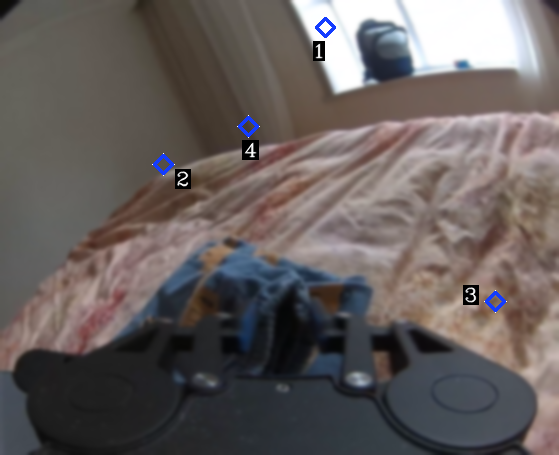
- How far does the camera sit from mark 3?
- I'd estimate 0.13 m.
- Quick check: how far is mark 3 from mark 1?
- Roughly 2.17 m.
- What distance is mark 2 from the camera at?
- That's 2.09 m.
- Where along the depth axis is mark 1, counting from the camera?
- Around 1.50 m.
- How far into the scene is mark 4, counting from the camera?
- Estimated at 2.03 m.
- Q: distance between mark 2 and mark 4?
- Somewhere around 0.82 m.
